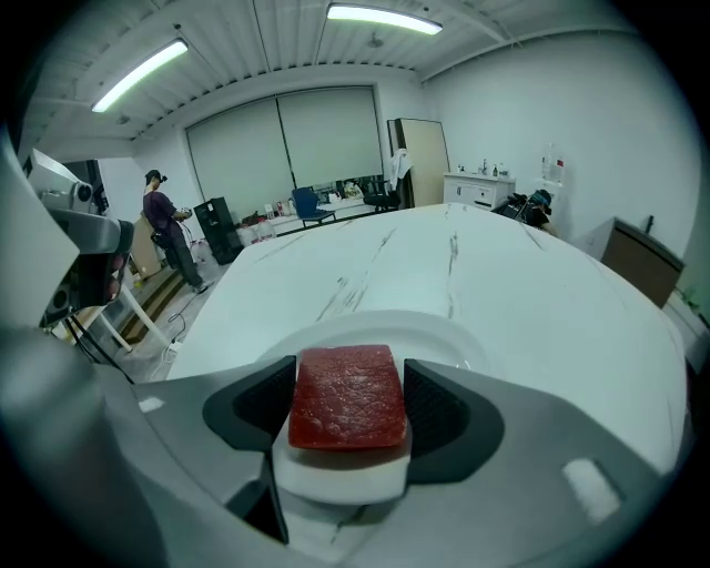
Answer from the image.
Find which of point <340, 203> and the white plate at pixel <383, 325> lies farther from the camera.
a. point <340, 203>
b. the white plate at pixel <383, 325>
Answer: a.
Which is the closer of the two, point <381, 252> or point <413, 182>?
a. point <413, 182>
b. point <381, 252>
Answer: b.
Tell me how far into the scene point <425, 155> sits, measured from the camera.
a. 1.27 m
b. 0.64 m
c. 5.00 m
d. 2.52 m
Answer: d.
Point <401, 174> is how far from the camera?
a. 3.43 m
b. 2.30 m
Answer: b.
